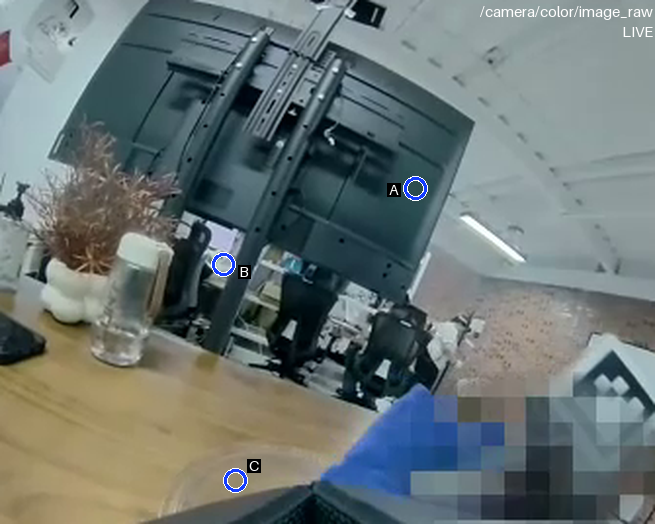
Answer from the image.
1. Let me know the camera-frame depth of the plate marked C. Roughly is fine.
19 centimetres
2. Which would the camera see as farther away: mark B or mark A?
mark B
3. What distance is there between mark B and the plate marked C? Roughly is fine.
254 centimetres
